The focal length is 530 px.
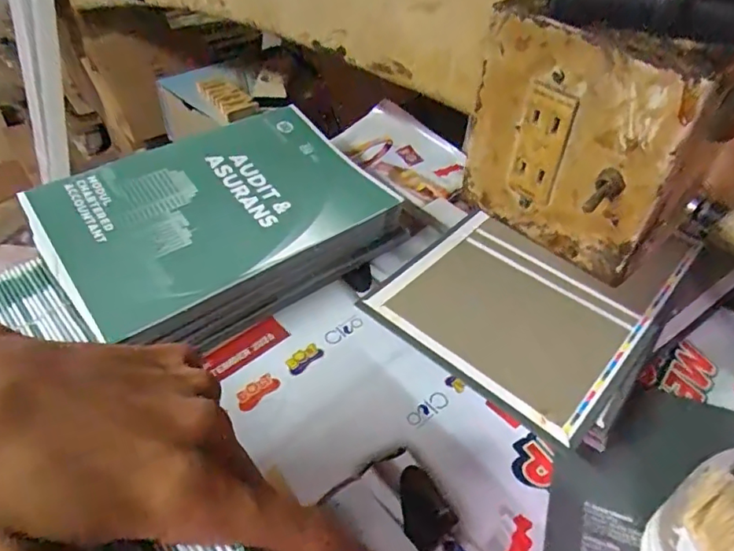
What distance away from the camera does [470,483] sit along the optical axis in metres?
0.416

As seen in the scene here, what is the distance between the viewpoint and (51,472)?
0.159 metres

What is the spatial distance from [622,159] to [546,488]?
26.5cm

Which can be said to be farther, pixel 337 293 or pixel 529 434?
pixel 337 293

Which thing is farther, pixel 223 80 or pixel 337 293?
pixel 223 80

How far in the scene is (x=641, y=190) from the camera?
27.0cm

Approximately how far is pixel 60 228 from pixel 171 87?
0.556m

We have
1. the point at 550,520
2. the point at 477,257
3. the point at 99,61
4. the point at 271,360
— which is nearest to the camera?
the point at 550,520

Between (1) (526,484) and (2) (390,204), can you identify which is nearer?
(1) (526,484)

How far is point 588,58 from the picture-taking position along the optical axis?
0.260 meters

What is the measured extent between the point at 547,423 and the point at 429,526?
0.378ft

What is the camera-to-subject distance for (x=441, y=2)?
412 millimetres

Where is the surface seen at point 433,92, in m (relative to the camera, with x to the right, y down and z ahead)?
(0.063, -0.174, 0.499)

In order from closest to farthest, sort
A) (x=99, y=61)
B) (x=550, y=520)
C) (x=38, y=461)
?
(x=38, y=461)
(x=550, y=520)
(x=99, y=61)

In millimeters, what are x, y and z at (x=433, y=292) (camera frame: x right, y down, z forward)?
(71, 17, 563)

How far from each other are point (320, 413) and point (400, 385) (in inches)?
2.96

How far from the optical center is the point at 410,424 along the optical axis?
45.0 cm

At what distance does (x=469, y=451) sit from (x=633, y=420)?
14.5cm

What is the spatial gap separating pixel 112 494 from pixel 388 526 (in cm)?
27.6

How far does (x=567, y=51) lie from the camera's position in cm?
26.6

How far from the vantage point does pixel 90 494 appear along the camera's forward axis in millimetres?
159

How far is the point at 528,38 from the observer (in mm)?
274

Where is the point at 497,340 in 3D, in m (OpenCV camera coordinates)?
(0.136, 0.067, 0.557)
